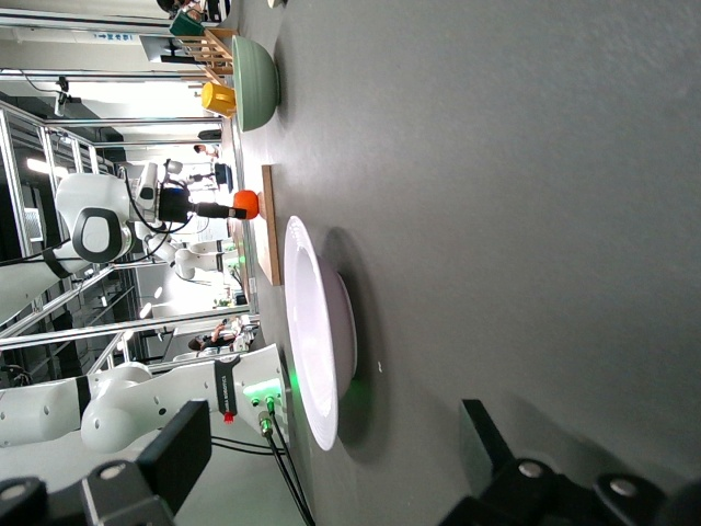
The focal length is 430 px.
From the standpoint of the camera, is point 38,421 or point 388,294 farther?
point 38,421

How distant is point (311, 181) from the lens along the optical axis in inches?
18.61

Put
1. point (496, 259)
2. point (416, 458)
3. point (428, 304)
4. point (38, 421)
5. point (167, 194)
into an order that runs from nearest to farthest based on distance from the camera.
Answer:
point (496, 259), point (428, 304), point (416, 458), point (167, 194), point (38, 421)

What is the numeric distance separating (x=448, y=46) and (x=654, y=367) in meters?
0.15

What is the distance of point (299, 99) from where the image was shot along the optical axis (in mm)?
483

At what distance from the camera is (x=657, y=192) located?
0.10m

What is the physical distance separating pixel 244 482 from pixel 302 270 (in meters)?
0.67

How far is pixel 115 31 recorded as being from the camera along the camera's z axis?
1373 millimetres

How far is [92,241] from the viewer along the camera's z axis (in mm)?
641

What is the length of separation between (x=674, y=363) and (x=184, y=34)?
1.33 metres

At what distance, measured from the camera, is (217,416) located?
997 millimetres

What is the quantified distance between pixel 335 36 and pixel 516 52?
0.23m

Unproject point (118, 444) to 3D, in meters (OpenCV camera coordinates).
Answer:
(-0.419, 0.321, 0.749)

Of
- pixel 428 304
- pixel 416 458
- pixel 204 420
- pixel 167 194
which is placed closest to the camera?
pixel 204 420

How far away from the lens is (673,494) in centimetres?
10.8

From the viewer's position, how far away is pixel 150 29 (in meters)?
1.39

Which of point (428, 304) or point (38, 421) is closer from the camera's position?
point (428, 304)

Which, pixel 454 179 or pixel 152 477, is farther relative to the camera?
pixel 454 179

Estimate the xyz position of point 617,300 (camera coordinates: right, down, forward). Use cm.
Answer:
(7.4, 1.0, 11.9)

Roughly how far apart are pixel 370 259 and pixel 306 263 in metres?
0.14

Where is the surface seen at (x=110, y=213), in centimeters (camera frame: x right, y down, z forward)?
(-37.3, -7.9, 64.3)

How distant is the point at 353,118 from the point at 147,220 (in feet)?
1.83

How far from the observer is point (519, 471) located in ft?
0.34
